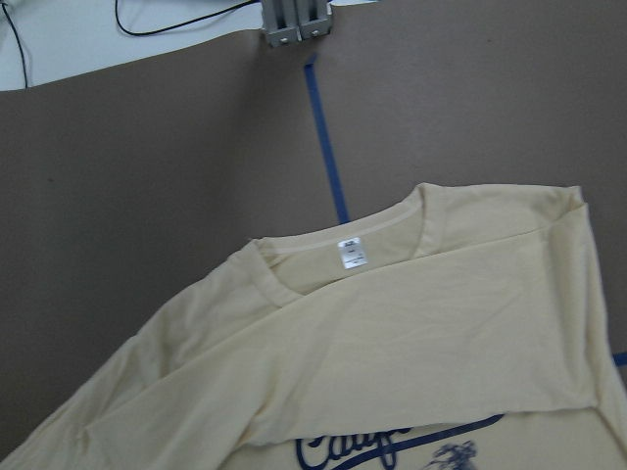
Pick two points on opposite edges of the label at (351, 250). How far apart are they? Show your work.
Real size ≈ 2.5 cm
Edges: (348, 240), (356, 266)
Size in pixels = √((356 - 348)² + (266 - 240)²) = 27 px
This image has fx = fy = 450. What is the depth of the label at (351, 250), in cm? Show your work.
Distance = focal length × real size / size in pixels = 450 × 2.5 / 27 = 41.7 cm
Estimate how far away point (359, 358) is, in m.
0.389
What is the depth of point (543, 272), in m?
0.396
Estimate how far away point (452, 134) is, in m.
0.436
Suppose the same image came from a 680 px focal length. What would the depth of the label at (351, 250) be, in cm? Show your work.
Distance = focal length × real size / size in pixels = 680 × 2.5 / 27 = 63.0 cm
